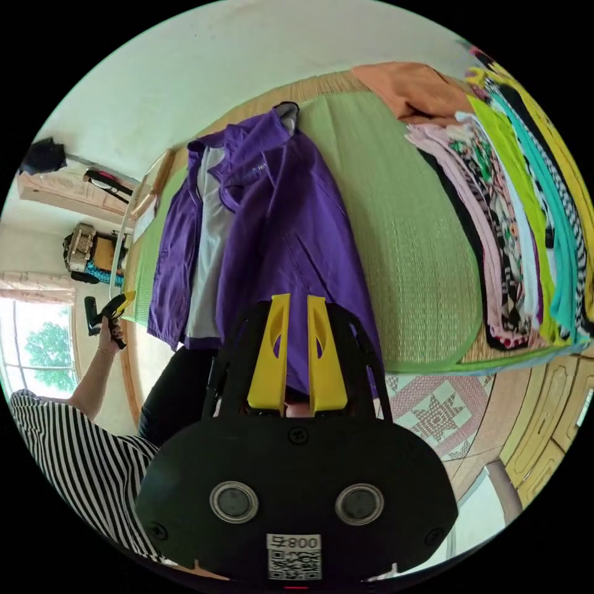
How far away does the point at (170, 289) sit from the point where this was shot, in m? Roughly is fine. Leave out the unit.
0.44

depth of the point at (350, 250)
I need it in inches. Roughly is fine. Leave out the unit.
10

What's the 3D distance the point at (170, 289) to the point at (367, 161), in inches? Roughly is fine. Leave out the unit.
23

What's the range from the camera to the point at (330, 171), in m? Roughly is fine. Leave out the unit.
0.28

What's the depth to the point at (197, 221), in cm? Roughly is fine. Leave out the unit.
41

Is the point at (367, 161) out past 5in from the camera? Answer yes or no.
Yes

